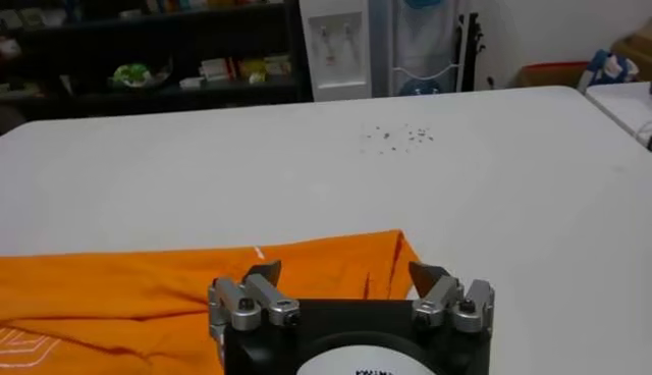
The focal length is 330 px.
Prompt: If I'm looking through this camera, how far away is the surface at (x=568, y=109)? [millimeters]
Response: The surface at (x=568, y=109) sits about 542 mm away.

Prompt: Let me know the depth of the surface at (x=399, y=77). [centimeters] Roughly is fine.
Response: Looks like 184 cm.

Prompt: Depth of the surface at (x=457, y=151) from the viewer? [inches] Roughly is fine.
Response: 19 in or so.

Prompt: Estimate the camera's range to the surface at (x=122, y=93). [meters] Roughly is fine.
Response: Depth: 1.92 m.

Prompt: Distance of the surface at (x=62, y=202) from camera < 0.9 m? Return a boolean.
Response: true

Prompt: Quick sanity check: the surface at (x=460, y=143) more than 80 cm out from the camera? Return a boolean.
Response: false

